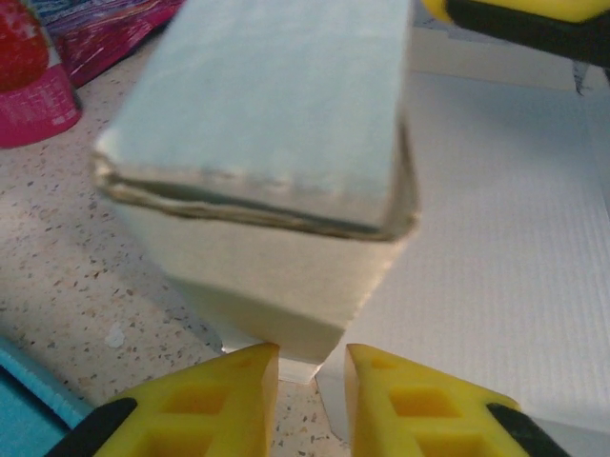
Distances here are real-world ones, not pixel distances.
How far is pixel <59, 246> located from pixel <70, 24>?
They're about 5.4 inches apart.
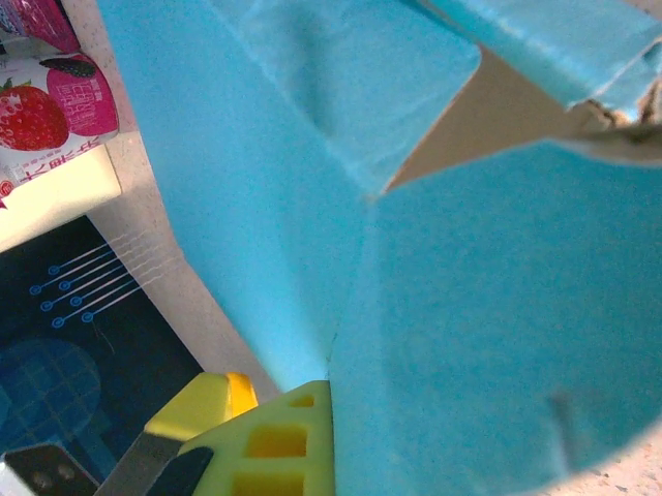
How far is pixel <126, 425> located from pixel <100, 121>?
They're about 20.5 inches apart.
